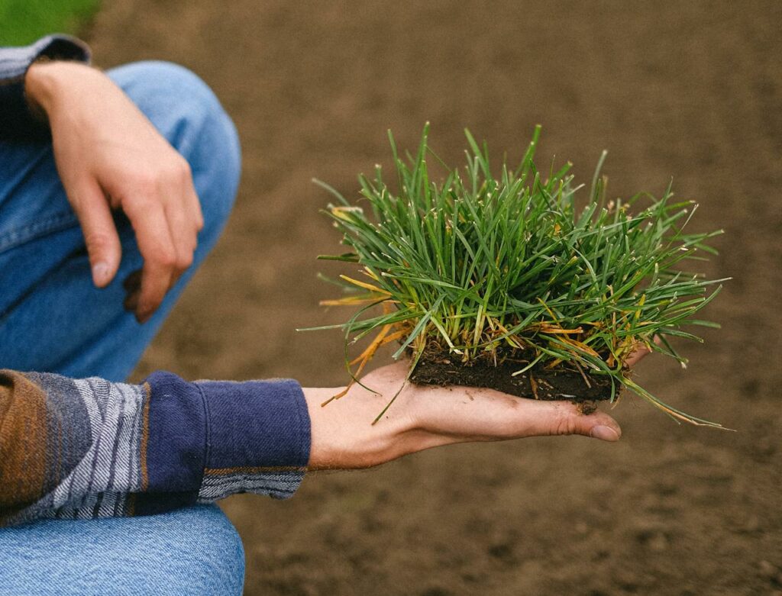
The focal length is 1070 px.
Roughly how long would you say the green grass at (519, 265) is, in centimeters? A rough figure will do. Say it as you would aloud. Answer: twenty centimetres
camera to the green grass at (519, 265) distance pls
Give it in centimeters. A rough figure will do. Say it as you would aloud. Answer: fifty-two centimetres
